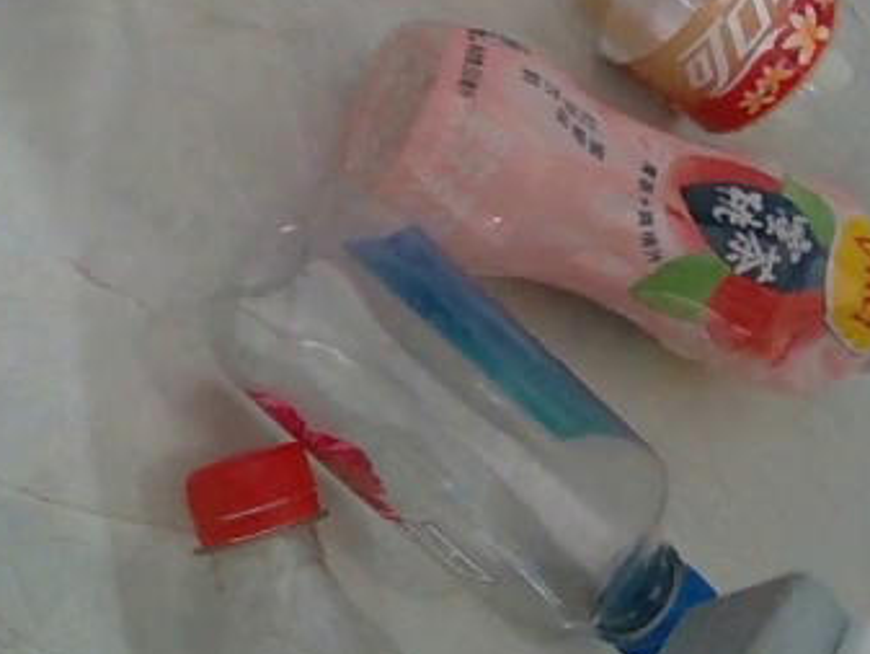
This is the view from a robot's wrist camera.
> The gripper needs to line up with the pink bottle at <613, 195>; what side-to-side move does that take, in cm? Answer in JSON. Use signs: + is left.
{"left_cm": -6.4}
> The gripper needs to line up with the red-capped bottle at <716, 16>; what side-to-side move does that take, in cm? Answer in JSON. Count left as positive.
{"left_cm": -10.6}
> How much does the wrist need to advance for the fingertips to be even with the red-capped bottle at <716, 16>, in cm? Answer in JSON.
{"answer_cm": 22.9}
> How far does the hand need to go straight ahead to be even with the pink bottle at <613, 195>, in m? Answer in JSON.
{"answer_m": 0.167}
